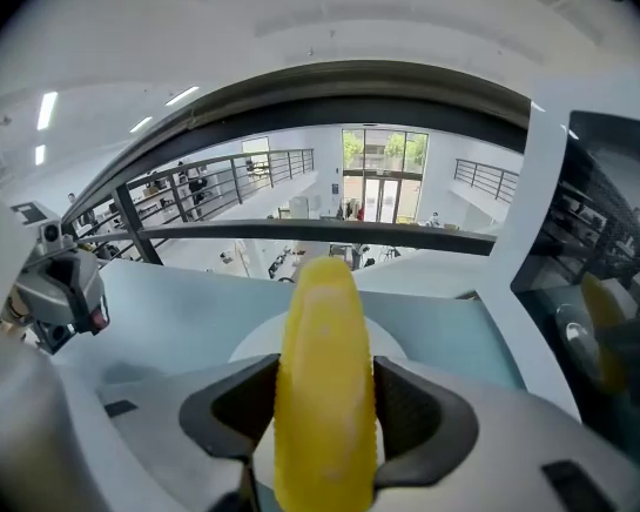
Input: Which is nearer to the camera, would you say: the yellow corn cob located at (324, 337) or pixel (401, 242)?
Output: the yellow corn cob located at (324, 337)
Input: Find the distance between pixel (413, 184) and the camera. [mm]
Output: ~5979 mm
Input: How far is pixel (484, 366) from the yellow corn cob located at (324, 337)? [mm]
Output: ~165 mm
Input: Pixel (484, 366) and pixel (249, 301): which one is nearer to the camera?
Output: pixel (484, 366)
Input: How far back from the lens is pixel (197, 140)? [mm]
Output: ~235 mm
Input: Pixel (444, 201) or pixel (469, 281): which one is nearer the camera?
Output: pixel (469, 281)
